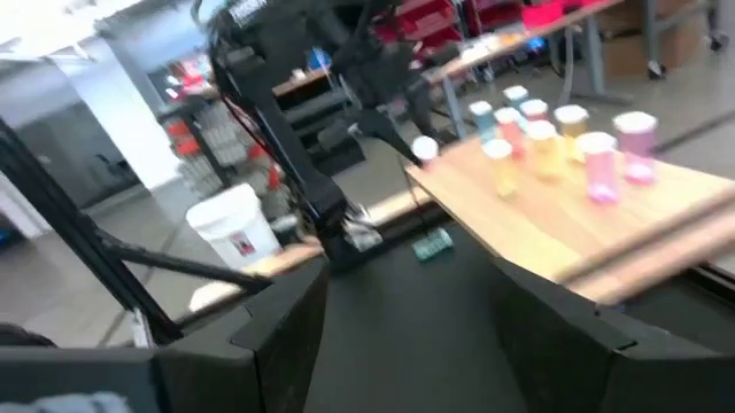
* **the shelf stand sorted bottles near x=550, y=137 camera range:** 39.7cm
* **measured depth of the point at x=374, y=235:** 71.7cm
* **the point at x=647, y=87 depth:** 280.9cm
